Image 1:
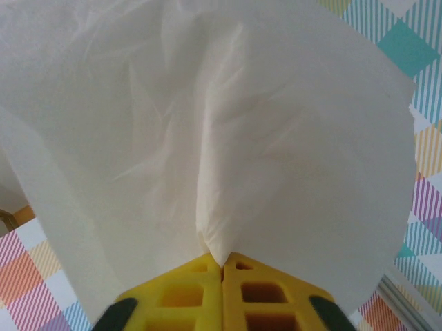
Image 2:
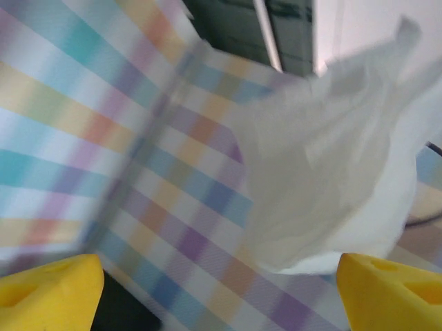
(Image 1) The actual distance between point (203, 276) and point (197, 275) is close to two millimetres.
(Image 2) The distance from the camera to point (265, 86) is nine hundred ten millimetres.
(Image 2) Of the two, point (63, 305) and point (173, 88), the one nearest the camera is point (63, 305).
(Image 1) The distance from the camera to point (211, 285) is sixty-eight millimetres.
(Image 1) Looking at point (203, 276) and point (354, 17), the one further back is point (354, 17).
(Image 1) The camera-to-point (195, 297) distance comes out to seventy-two millimetres.
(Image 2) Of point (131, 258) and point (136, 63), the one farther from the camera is point (131, 258).
